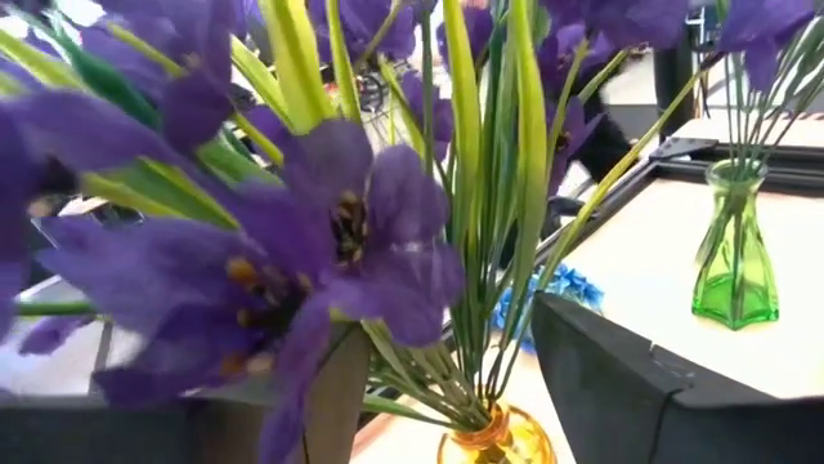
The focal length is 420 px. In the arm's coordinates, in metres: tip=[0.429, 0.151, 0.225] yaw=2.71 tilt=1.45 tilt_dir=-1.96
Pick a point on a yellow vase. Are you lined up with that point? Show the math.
Yellow vase: at (513, 440)
Going straight down, the gripper lands: below the picture
Error right in the picture ~ 0.002 m
Error up in the picture ~ 0.050 m
Picture right, in the arm's axes = (cos(yaw), sin(yaw)) = (cos(2.71), sin(2.71)) = (-0.908, 0.418)
Picture up, in the arm's axes = (-sin(yaw), cos(yaw)) = (-0.418, -0.908)
Move = error right * picture right + error up * picture up = 0.002 * (-0.908, 0.418) + 0.050 * (-0.418, -0.908) = (-0.023, -0.045) m
Goal = tip + move = (0.429, 0.151) + (-0.023, -0.045) = (0.406, 0.106) m
Distance to move = sqrt((-0.023)**2 + (-0.045)**2) = 0.051 m
Lined up (within 0.02 m)? 0.051 >= 0.02, so no
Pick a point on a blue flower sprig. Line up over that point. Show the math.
Blue flower sprig: at (571, 285)
Going straight down, the gripper lands: below the picture
Error right in the picture ~ 0.082 m
Error up in the picture ~ 0.227 m
Picture right, in the arm's axes = (cos(yaw), sin(yaw)) = (cos(2.71), sin(2.71)) = (-0.908, 0.418)
Picture up, in the arm's axes = (-sin(yaw), cos(yaw)) = (-0.418, -0.908)
Move = error right * picture right + error up * picture up = 0.082 * (-0.908, 0.418) + 0.227 * (-0.418, -0.908) = (-0.169, -0.172) m
Goal = tip + move = (0.429, 0.151) + (-0.169, -0.172) = (0.260, -0.021) m
Distance to move = sqrt((-0.169)**2 + (-0.172)**2) = 0.241 m
Lined up before the move (within 0.02 m)? 0.241 >= 0.02, so no
